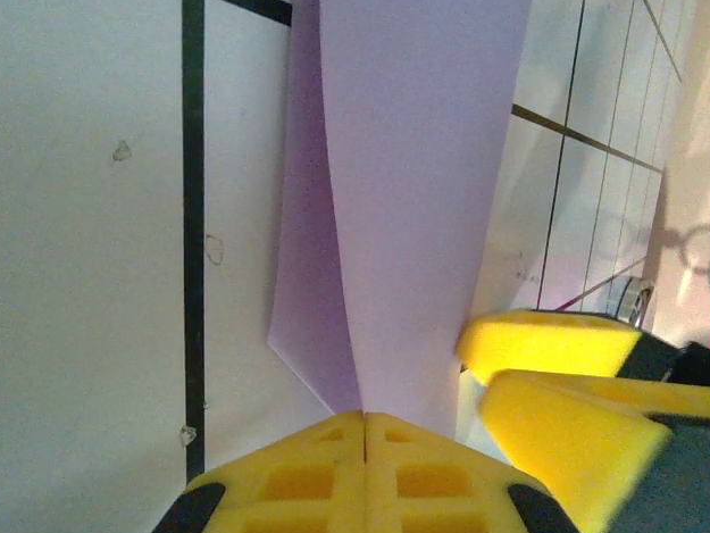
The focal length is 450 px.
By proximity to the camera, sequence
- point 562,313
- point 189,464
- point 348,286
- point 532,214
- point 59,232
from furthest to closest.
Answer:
point 532,214, point 562,313, point 348,286, point 189,464, point 59,232

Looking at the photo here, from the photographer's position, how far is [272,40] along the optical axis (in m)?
0.084

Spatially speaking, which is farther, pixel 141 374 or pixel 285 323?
pixel 285 323

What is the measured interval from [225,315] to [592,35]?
24.3 cm

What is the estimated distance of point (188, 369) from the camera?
82 millimetres

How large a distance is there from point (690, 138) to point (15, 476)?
70.1 cm

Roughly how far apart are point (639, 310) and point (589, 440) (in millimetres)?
418

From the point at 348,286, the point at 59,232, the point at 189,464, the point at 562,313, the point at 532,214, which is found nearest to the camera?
the point at 59,232

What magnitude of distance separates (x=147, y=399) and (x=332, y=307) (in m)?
0.046

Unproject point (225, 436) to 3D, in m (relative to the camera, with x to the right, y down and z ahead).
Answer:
(-0.027, 0.035, 0.092)

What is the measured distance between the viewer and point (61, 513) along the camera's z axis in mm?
69

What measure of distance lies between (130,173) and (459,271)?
11.6 cm

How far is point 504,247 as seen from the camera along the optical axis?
189mm

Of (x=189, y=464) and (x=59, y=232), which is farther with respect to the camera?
(x=189, y=464)

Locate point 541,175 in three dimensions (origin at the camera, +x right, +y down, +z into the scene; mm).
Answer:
(86, -42, 208)

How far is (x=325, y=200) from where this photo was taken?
10.0 cm

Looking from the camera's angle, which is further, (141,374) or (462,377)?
(462,377)

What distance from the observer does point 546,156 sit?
0.209 m

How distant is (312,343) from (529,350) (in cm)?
9.3

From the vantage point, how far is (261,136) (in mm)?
86

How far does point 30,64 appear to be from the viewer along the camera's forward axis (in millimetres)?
57

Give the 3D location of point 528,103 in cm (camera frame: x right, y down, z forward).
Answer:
(7.0, -6.6, 18.1)

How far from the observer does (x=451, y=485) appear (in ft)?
0.232
